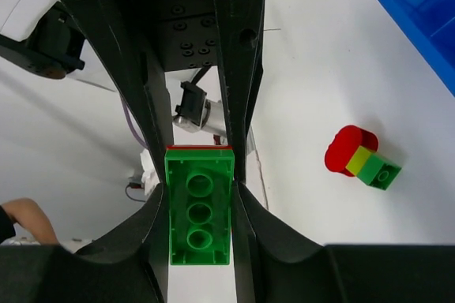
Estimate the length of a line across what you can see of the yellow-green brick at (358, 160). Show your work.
Physical span ≈ 3.2 cm
Edges: (350, 171), (367, 148)
Span in pixels = √((367 − 350)² + (171 − 148)²) = 29 px
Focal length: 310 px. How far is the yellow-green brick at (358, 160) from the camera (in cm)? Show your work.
Depth = focal length × physical span / span in pixels = 310 × 3.2 / 29 = 34.2 cm
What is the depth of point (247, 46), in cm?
13.8
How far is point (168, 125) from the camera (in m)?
0.183
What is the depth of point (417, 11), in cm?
34.4
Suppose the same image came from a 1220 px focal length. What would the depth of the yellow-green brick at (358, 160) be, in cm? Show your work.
Depth = focal length × physical span / span in pixels = 1220 × 3.2 / 29 = 134.6 cm
